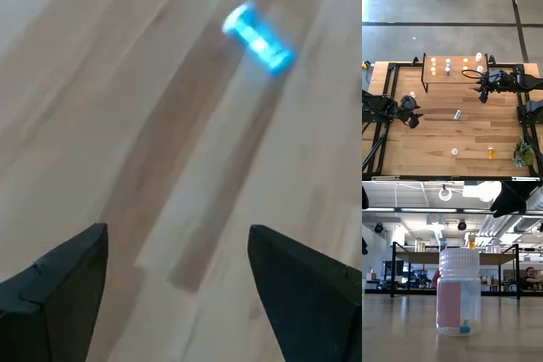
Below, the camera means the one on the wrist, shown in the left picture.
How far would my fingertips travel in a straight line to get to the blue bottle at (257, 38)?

0.231 m.

